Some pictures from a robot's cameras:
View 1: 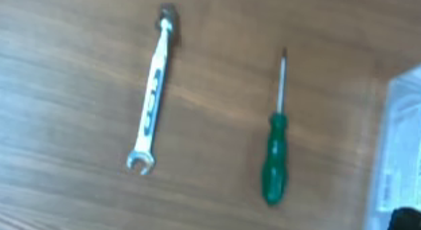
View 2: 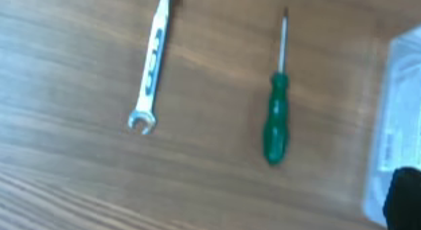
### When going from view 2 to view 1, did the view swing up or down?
Up.

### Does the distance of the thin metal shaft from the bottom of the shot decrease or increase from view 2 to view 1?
Decrease.

